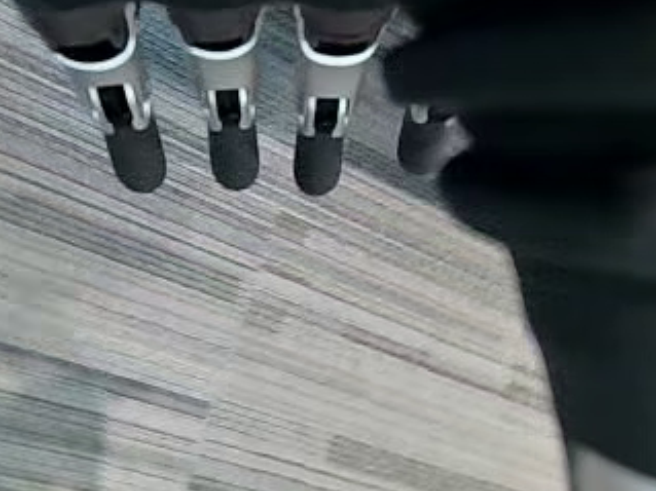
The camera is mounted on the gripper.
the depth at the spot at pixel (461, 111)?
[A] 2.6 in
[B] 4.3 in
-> [A] 2.6 in
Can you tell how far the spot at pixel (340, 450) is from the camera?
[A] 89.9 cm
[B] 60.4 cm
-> [B] 60.4 cm
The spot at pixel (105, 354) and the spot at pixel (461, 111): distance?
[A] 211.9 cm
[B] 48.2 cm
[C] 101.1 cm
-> [B] 48.2 cm
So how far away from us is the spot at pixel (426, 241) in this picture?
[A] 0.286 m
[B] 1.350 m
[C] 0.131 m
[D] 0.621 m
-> [D] 0.621 m
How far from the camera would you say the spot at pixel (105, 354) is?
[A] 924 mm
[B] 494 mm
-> [B] 494 mm
